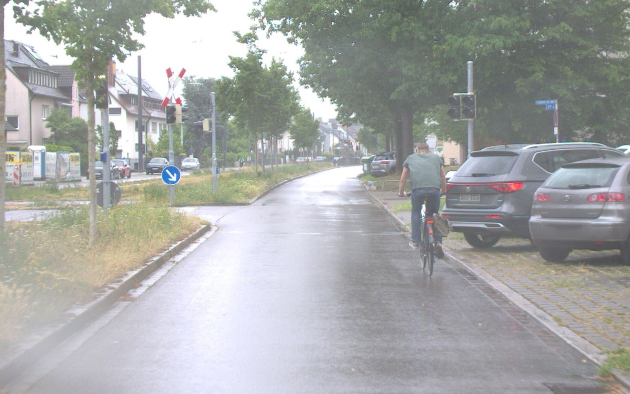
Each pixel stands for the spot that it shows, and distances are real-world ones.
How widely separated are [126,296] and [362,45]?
4567cm

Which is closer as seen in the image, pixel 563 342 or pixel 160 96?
pixel 563 342

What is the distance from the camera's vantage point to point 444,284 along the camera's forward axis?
17.2m

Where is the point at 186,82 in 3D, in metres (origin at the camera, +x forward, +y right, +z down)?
(42.74, -3.94, -3.47)

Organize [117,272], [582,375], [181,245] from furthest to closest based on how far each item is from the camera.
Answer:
[181,245]
[117,272]
[582,375]

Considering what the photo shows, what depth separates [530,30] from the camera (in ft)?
184

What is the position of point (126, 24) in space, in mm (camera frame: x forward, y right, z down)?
(20031, -2702, -2463)

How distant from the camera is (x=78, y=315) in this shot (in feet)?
39.7

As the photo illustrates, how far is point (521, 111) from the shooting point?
6348 cm

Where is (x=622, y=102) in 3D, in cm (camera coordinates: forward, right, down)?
(5914, 1302, -399)

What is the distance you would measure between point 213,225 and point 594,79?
3276cm

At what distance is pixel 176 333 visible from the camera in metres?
12.0

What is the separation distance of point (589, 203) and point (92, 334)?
887 centimetres

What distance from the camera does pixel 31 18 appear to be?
14377 mm

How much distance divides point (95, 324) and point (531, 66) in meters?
48.2

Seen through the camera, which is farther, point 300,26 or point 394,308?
point 300,26

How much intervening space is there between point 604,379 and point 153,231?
13.0 m

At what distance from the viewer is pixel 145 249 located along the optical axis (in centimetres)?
1898

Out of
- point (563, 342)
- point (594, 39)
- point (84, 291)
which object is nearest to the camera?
point (563, 342)

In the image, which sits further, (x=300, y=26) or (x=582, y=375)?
(x=300, y=26)

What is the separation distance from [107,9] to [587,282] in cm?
771

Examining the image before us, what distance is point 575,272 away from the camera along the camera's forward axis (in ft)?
57.4

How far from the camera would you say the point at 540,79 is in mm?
56767
